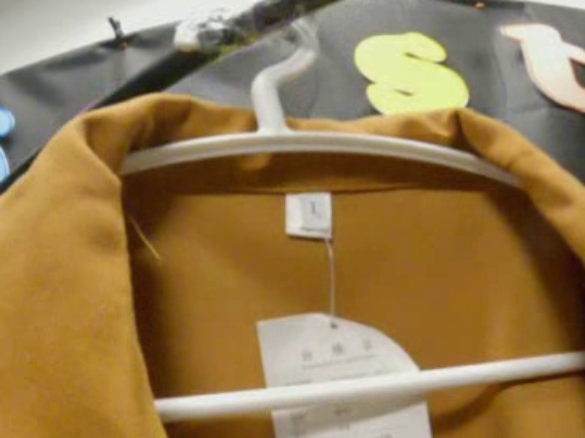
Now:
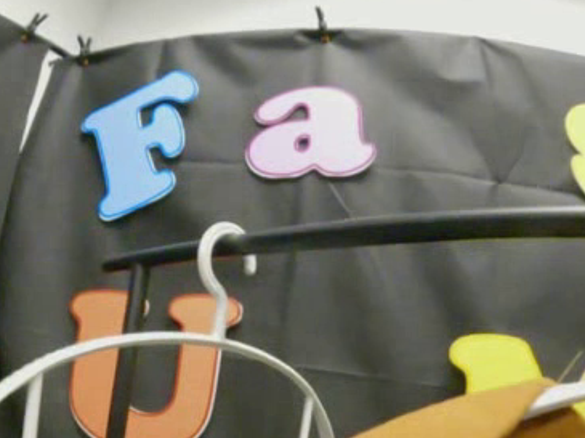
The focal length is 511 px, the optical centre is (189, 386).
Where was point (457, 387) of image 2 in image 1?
hidden
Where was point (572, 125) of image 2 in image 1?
[362, 59]
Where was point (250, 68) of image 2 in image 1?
[59, 89]
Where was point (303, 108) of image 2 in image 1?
hidden
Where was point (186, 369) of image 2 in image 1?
hidden
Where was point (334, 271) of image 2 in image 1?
hidden
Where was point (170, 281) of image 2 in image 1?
hidden
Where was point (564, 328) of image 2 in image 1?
hidden
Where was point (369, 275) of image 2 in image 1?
hidden
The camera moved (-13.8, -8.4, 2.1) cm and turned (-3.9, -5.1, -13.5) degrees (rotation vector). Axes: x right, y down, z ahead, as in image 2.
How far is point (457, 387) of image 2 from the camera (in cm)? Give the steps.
In image 1: hidden, so can't triangulate
Depth by eye ≈ 64.9 cm
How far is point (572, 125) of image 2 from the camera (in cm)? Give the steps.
In image 1: (362, 59)
Lens distortion: too large to triangulate
Depth by eye ≈ 56.3 cm
